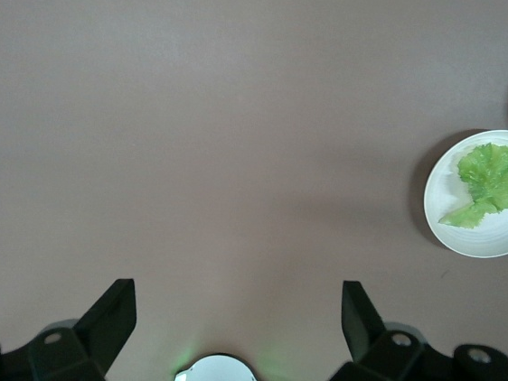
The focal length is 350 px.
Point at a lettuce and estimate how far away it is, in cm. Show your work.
Position in the image: (493, 175)
Edge pixels: (477, 226), (503, 145)
Size in the image = √((503 - 477)² + (226 - 145)²) = 85 px
Real size ≈ 14.3 cm
Depth = focal length · real size / size in the image = 350 · 14.3 / 85 = 58.9 cm
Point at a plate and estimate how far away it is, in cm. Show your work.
Position in the image: (503, 232)
Edge pixels: (485, 132), (485, 256)
Size in the image = 256 - 132 = 124 px
Real size ≈ 21.8 cm
Depth = focal length · real size / size in the image = 350 · 21.8 / 124 = 61.5 cm
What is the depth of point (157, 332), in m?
0.695
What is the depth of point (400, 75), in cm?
57.8
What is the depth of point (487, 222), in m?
0.609
